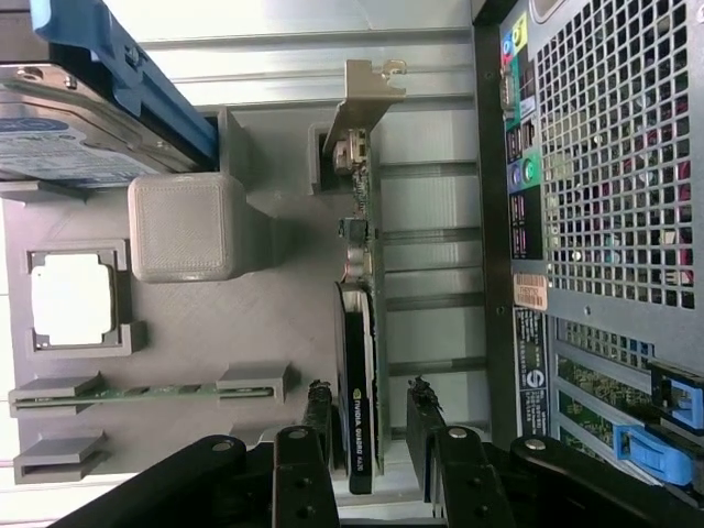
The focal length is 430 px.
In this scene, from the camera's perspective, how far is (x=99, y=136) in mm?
152

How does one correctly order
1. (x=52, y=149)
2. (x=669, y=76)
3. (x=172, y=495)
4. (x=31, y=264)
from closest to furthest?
1. (x=172, y=495)
2. (x=669, y=76)
3. (x=52, y=149)
4. (x=31, y=264)

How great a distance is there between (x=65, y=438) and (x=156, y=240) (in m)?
0.210

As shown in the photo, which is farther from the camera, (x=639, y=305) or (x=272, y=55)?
(x=272, y=55)

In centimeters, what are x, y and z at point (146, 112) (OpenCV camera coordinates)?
(-6.8, -5.2, 14.3)

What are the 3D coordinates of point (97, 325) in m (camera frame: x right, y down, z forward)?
(-0.139, 0.031, 0.236)

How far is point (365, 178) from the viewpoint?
183 mm

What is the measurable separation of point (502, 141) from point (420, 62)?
7.0 centimetres

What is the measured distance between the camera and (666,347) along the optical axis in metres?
0.132

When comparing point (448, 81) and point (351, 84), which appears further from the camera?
point (448, 81)

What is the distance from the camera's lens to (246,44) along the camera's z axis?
25.5cm

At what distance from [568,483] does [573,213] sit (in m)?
0.125

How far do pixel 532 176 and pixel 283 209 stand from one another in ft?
0.447

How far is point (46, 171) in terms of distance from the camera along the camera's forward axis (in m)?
0.199

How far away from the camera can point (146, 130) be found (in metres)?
0.150

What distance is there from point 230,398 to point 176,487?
0.156m

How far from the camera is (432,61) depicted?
0.847ft

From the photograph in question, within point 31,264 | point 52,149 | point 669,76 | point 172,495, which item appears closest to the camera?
point 172,495

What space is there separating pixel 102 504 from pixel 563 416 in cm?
22.9

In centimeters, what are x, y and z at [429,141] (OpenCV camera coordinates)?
(4.7, -7.7, 26.0)

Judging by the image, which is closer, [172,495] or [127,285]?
[172,495]

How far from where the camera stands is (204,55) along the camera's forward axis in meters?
0.255

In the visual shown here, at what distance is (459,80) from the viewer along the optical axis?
259 millimetres
